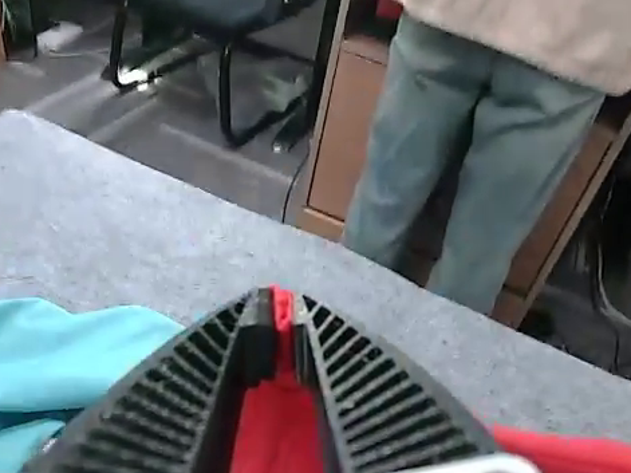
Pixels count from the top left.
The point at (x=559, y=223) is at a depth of 47.6 inches.
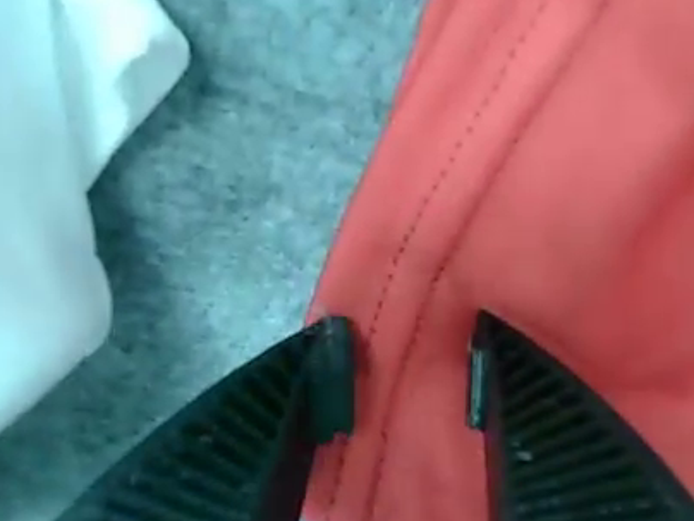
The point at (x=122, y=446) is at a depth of 5.4 inches.
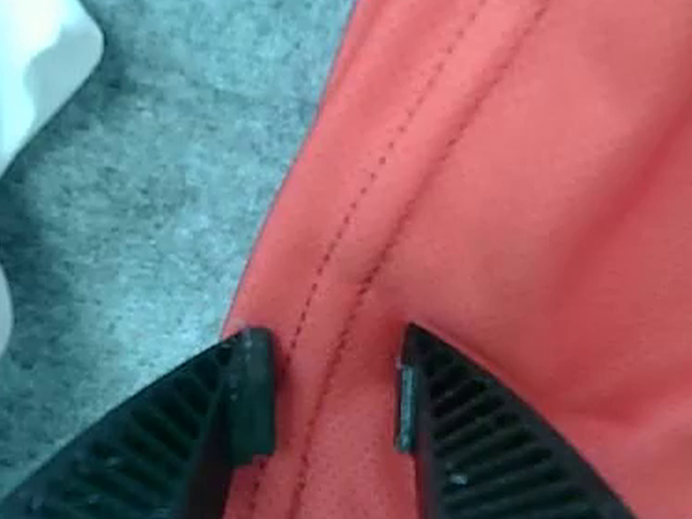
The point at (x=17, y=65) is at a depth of 4.0 inches.
